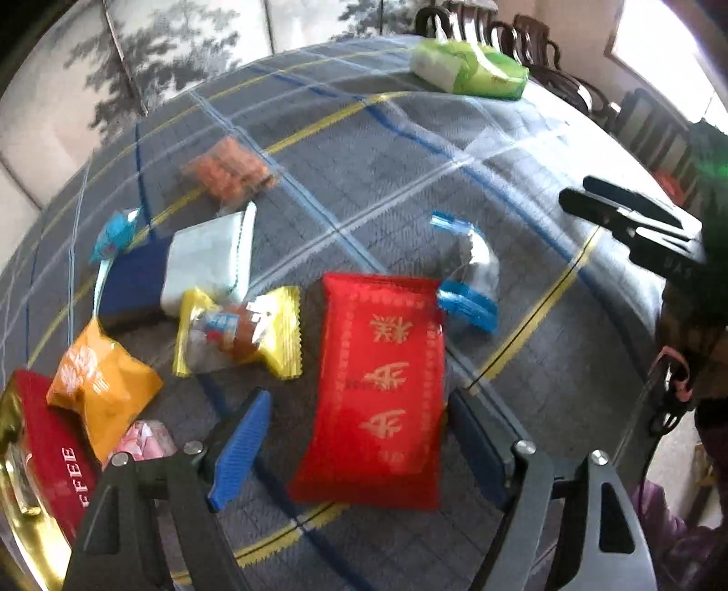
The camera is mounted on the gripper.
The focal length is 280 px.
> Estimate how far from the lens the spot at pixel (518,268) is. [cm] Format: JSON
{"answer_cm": 14.4}
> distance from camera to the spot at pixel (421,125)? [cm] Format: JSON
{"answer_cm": 20.0}
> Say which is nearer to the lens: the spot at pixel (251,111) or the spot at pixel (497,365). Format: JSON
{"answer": "spot at pixel (497,365)"}
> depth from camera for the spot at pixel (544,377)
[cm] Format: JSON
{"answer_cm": 11.9}
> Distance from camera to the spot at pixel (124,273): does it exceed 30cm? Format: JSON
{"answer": false}
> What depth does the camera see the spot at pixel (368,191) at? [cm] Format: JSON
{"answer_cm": 16.6}
